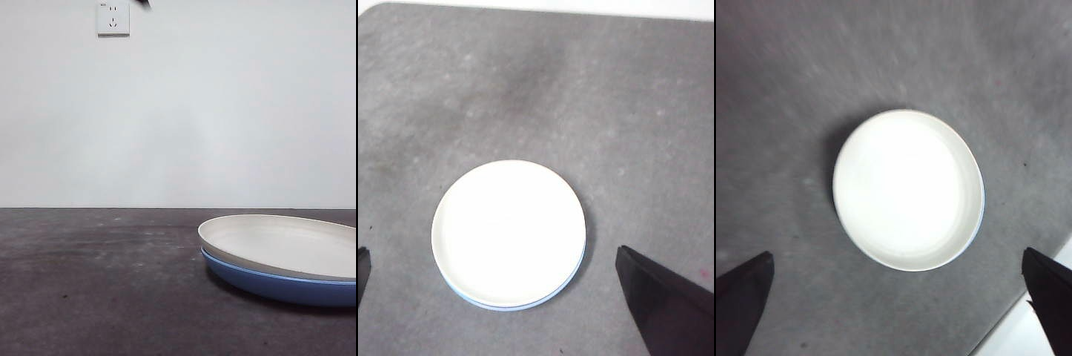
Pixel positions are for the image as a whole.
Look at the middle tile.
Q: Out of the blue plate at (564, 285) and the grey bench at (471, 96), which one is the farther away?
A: The grey bench.
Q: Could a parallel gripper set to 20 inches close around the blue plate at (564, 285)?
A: Yes.
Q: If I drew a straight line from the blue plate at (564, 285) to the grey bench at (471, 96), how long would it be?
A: 40.2 centimeters.
